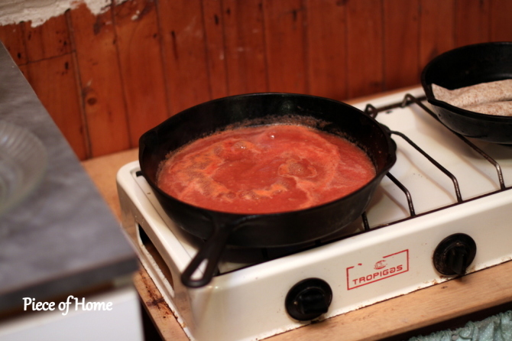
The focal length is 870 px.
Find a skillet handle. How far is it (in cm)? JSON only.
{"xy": [208, 257], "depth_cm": 77.5}
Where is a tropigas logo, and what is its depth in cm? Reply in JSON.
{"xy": [377, 269], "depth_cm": 91.8}
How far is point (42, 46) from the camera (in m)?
1.123
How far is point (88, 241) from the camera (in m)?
0.668
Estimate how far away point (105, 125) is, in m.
1.216
